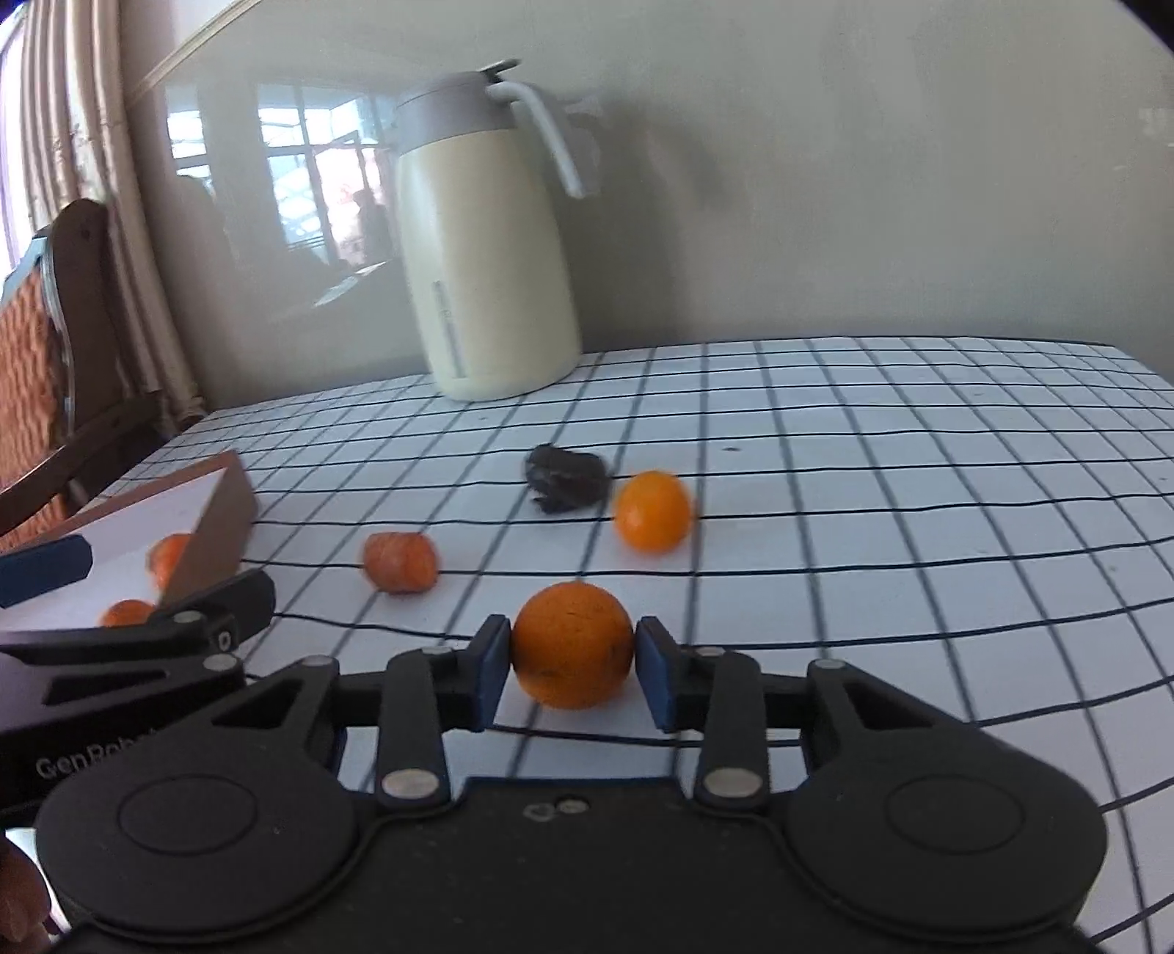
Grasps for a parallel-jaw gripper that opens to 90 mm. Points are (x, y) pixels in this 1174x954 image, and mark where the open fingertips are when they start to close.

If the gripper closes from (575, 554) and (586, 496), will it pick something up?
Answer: No

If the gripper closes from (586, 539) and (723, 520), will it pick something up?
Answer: Yes

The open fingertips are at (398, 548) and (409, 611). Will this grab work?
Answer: Yes

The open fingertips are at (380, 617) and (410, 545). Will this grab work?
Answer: Yes

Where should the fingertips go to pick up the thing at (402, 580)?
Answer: [[349, 600], [464, 549]]

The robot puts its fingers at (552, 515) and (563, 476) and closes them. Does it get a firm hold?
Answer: Yes

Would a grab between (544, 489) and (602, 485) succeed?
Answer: No

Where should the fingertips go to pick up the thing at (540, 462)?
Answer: [[497, 500], [646, 487]]

